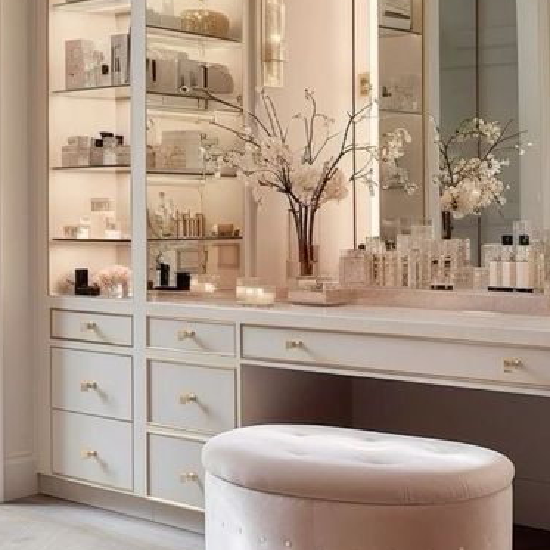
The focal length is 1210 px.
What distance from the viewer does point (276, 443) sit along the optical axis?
3.44 metres

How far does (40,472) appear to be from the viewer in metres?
4.95

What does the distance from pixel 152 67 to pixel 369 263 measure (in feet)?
3.62

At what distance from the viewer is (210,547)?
3.51 metres

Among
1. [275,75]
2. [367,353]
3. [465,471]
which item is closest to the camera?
[465,471]

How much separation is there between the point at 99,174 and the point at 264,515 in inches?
84.5

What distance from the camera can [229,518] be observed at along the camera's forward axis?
11.1 feet

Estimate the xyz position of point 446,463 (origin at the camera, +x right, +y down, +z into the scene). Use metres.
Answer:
(0.45, 0.50, 3.23)

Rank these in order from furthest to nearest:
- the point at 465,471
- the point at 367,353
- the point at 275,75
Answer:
the point at 275,75, the point at 367,353, the point at 465,471

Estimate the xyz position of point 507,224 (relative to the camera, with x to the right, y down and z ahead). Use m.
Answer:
(0.82, -0.18, 4.26)

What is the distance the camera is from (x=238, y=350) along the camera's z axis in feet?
13.7

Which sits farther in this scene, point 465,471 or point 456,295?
point 456,295

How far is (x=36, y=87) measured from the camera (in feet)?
15.9

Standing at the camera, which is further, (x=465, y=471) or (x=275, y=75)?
(x=275, y=75)

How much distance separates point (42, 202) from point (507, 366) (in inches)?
85.9

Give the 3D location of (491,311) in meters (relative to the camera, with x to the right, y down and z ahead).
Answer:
(0.73, 0.12, 4.11)

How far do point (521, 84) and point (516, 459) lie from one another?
1.33 metres

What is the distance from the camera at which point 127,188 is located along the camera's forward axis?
495 cm

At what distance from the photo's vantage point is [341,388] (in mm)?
4622

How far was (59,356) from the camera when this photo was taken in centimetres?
486

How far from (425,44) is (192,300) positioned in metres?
1.28

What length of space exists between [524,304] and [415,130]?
2.75 ft
